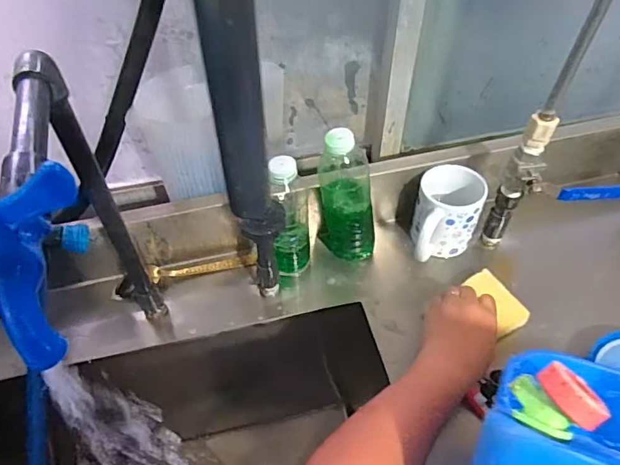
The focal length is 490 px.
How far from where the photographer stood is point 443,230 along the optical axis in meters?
0.633

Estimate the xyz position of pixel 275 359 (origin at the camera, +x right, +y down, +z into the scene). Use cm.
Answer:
(-6.4, 23.2, 89.1)

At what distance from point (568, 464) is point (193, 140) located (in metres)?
0.480

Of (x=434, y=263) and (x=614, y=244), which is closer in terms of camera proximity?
(x=434, y=263)

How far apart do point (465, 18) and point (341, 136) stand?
0.791 ft

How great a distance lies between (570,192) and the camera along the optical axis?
22.23 inches

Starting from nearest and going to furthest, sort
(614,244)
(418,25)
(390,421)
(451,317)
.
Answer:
1. (390,421)
2. (451,317)
3. (418,25)
4. (614,244)

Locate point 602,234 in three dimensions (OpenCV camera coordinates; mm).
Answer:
(446, 3, 772)

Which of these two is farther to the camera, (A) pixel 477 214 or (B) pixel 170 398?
(B) pixel 170 398

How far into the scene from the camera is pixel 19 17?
57.7 cm

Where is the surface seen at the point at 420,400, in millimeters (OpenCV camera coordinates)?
(91, 139, 409)

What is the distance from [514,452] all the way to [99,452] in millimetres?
244

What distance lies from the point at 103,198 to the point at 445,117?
0.500 m

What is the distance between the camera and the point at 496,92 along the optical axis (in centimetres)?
72.4

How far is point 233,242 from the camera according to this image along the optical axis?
26.91 inches

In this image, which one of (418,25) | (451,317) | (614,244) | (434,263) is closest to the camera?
(451,317)

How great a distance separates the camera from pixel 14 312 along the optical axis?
22.2 cm

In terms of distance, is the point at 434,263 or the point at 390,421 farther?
the point at 434,263

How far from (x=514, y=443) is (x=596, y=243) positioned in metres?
0.588

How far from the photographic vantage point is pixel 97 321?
0.689 m

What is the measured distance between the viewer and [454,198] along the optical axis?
671 mm

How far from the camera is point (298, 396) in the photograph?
0.894 m

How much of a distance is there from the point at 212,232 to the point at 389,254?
250mm
